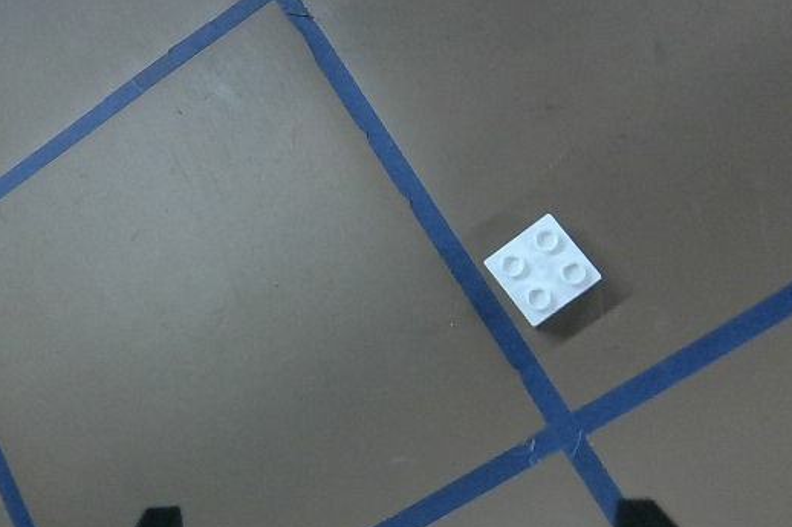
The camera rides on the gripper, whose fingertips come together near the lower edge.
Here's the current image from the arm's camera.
1. fingers to the block how far
(Unit: millimetres) Digits only.
142
